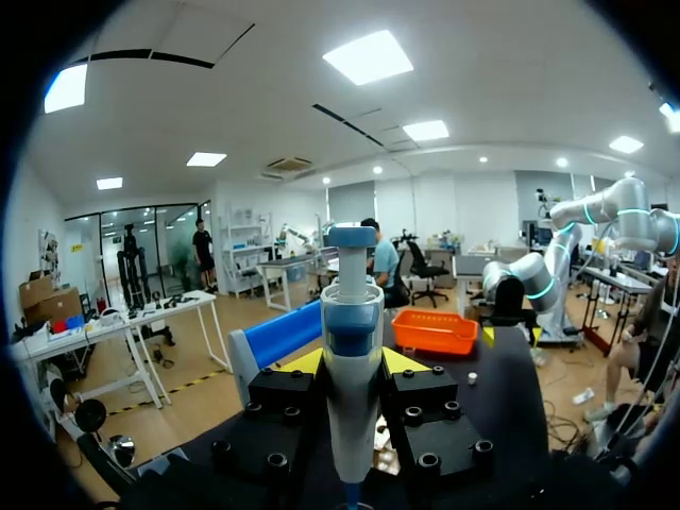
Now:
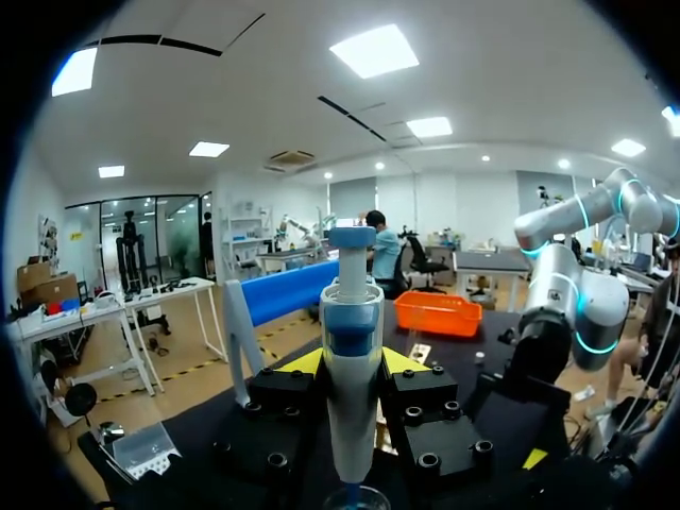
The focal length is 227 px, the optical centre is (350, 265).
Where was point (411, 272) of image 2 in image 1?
[411, 276]
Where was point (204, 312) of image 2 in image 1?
[207, 324]
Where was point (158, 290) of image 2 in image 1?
[162, 306]
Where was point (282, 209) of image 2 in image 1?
[281, 216]
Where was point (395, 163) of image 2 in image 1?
[393, 166]
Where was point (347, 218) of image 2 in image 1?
[347, 222]
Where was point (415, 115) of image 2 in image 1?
[412, 119]
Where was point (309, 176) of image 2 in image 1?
[308, 182]
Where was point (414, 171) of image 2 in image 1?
[413, 174]
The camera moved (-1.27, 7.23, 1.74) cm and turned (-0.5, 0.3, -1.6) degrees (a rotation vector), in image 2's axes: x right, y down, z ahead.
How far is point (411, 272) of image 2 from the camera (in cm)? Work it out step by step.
Same point in image 1: (411, 276)
Lens distortion: small
Corrected for the turn = (411, 276) rotated by (0.5, -0.3, 1.6) degrees = (409, 276)
Shift in y = 276 - 272 = 4 px, too small to triangulate
Depth ≈ 399.1 cm
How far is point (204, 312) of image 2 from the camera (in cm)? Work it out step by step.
Same point in image 1: (207, 324)
Lens distortion: too large to triangulate
Depth ≈ 286.6 cm
